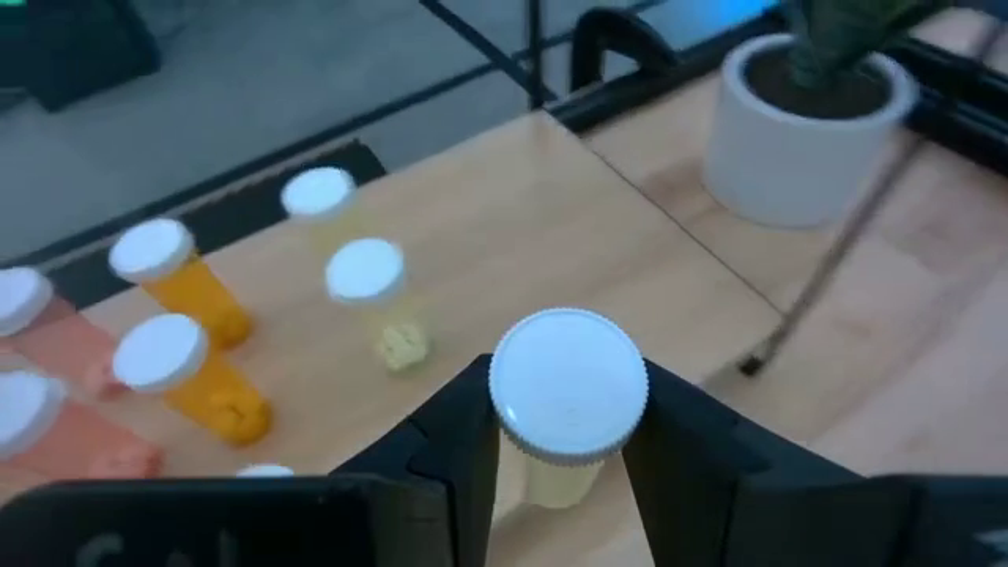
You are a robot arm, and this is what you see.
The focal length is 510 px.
> What's the white cap seen at (569, 372)'s width (mm)? Reply in plain English.
Maybe 26 millimeters.
> Okay, the pale yellow medicine bottle seen at (366, 268) versus the white cap seen at (569, 372): which one's closer to the camera? Reply in plain English.
The white cap, I think.
> Need depth of the orange bottle seen at (60, 441) from the camera. Use mm. Reply in plain English.
The orange bottle seen at (60, 441) sits about 162 millimeters away.
